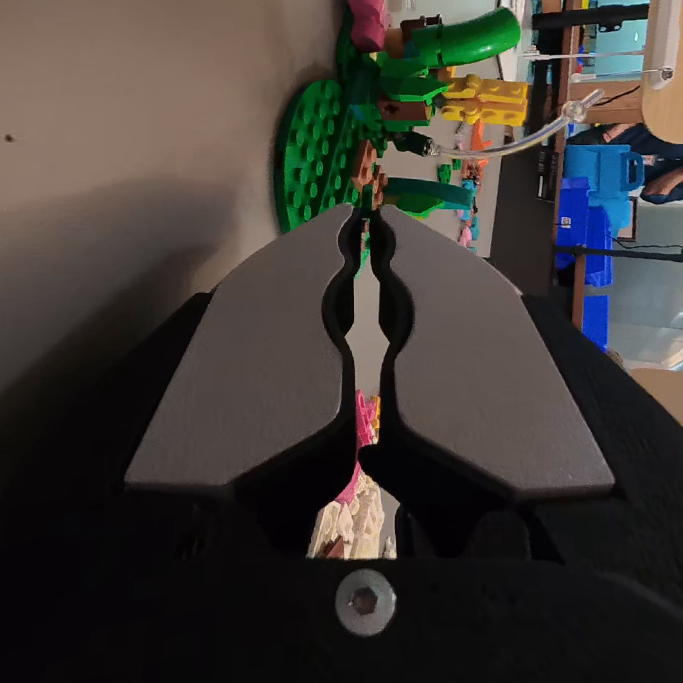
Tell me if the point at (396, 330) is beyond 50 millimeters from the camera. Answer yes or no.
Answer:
Yes.
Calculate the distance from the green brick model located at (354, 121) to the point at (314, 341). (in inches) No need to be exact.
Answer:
4 inches or so.
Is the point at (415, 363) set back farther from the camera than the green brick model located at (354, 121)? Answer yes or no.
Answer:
No.
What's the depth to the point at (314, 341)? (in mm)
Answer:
87 millimeters or so.
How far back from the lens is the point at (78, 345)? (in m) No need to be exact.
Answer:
Approximately 0.10 meters.
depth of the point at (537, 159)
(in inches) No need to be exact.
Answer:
It's roughly 27 inches from the lens.
